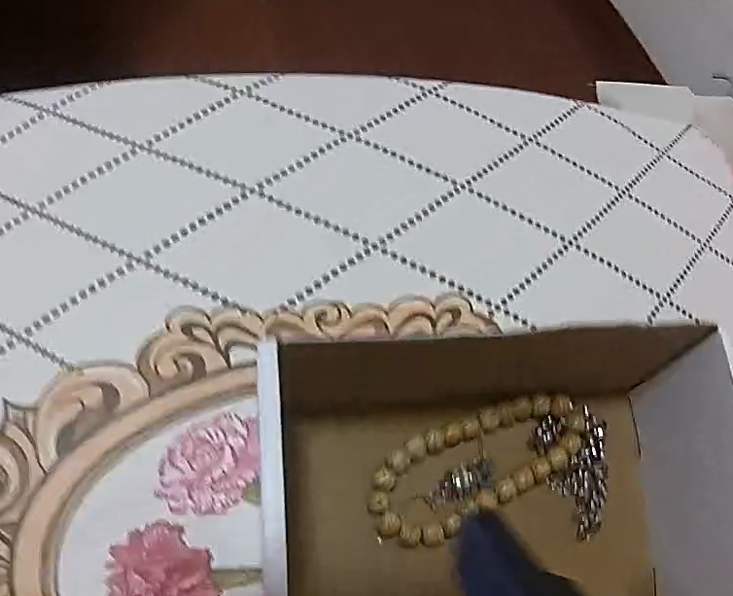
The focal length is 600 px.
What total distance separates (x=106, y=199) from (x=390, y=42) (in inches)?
34.54

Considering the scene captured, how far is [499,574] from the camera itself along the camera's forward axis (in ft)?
0.31

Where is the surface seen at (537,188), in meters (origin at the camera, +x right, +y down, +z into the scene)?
(0.092, -0.058, 0.305)

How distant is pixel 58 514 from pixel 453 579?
0.497ft

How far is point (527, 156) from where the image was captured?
31.4 centimetres

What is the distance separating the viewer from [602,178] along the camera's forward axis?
31.9 cm

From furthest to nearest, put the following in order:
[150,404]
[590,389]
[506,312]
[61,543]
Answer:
[506,312] → [590,389] → [150,404] → [61,543]

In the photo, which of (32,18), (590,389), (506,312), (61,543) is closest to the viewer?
(61,543)

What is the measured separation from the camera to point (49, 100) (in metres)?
0.28

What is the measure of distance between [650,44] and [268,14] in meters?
0.74

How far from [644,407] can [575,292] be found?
0.212 ft

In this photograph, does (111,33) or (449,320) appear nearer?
(449,320)

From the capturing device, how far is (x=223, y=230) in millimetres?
258

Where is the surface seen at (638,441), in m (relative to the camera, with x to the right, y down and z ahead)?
(0.127, 0.061, 0.246)

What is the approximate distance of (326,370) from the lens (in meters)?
0.19

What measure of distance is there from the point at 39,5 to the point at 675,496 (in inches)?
48.00

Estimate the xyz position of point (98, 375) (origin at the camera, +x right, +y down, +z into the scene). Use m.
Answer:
(-0.105, 0.030, 0.217)

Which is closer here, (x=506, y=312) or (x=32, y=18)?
(x=506, y=312)

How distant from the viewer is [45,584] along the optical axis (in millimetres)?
176

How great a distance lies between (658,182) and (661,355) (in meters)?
0.16

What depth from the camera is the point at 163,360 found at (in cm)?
22.5

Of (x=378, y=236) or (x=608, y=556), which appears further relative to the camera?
(x=378, y=236)

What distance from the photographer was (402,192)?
0.936 feet
